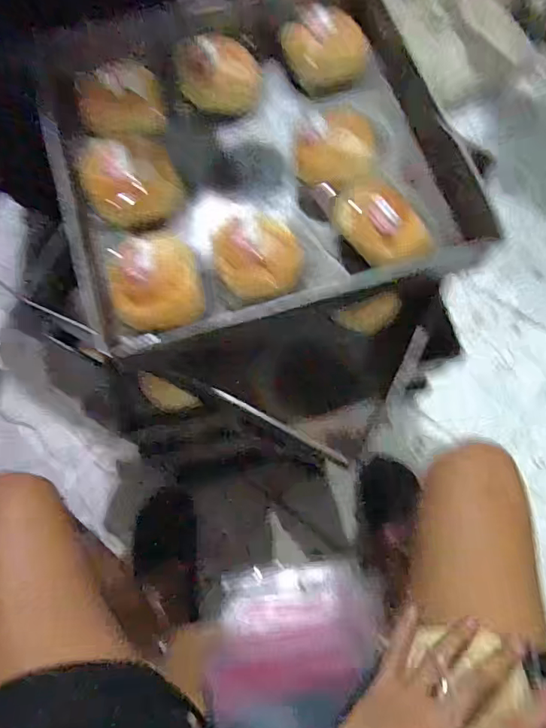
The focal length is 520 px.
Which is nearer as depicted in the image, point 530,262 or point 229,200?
point 229,200

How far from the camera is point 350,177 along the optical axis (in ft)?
1.80

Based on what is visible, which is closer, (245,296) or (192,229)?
(245,296)

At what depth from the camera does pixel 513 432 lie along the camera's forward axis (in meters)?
1.03

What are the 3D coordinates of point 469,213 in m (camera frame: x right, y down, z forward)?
(0.456, -0.348, 1.195)

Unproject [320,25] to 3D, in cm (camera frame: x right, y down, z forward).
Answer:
(5.9, -42.0, 64.0)

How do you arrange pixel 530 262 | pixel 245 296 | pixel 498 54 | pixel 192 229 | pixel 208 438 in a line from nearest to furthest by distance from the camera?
pixel 245 296 < pixel 192 229 < pixel 208 438 < pixel 530 262 < pixel 498 54

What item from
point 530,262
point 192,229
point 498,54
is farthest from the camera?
point 498,54

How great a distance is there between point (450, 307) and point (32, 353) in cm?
88.3

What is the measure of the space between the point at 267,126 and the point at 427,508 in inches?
19.02

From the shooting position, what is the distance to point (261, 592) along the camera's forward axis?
501 millimetres

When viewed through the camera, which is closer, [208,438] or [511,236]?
[208,438]

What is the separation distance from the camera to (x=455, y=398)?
41.96 inches

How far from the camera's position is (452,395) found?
106.8cm

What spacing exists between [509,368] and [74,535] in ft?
2.83

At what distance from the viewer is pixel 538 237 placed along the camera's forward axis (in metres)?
1.22

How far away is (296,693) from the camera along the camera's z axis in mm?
476

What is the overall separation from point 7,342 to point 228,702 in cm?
87.0

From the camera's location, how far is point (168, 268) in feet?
1.79

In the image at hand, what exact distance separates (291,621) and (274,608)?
0.065 feet

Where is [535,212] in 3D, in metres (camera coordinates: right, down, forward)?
(0.631, -0.365, 1.242)

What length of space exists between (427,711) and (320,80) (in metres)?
0.66

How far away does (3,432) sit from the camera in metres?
1.04
